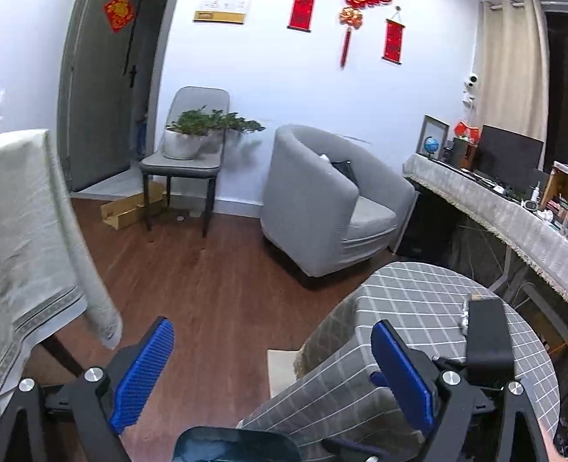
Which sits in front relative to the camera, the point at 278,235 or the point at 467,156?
the point at 278,235

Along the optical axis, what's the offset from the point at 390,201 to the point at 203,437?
-3.4 ft

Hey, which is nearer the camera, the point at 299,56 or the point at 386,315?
the point at 386,315

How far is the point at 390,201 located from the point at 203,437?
4.6 ft

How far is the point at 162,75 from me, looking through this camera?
4.4 ft

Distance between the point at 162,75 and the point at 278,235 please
4.1 ft

